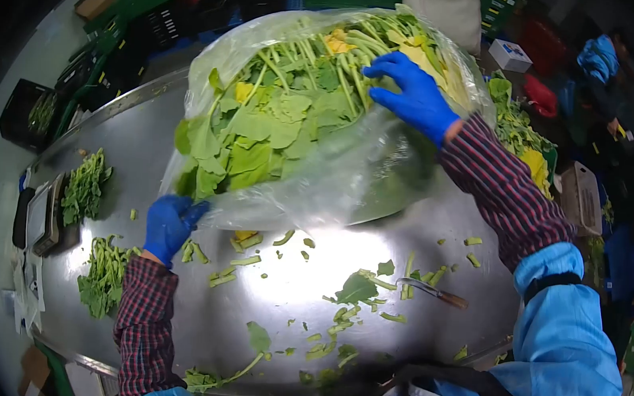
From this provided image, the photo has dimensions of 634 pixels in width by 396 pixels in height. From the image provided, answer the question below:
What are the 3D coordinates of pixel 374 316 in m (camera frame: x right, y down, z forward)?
(0.132, 0.278, 0.522)

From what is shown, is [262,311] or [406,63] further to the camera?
[262,311]

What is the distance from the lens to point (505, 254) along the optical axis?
25.2 cm

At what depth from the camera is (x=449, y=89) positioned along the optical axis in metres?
0.407

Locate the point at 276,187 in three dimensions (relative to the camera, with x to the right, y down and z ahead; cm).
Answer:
(-5.5, -1.4, 32.8)

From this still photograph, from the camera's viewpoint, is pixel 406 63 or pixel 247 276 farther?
pixel 247 276

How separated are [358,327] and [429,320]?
0.592 ft

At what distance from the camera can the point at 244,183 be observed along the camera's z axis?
0.382 metres

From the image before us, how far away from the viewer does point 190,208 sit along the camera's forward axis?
14.08 inches

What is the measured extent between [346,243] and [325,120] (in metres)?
0.329

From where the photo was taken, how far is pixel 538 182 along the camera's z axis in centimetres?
67.6

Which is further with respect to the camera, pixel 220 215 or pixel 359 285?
pixel 359 285

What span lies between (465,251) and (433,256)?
104mm

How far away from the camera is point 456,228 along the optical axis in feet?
1.927

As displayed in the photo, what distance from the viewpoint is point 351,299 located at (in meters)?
0.529

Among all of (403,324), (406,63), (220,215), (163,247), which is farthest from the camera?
(403,324)

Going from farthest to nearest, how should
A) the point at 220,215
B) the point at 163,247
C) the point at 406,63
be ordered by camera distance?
the point at 220,215 > the point at 163,247 > the point at 406,63

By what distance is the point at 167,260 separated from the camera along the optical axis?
1.033 feet

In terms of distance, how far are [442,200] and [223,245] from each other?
61.1 cm

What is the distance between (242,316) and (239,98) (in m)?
0.469

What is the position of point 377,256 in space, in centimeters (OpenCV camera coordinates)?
(14.7, 14.3, 57.2)

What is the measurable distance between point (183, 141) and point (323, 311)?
18.05 inches

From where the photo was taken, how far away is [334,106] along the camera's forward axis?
0.386 metres
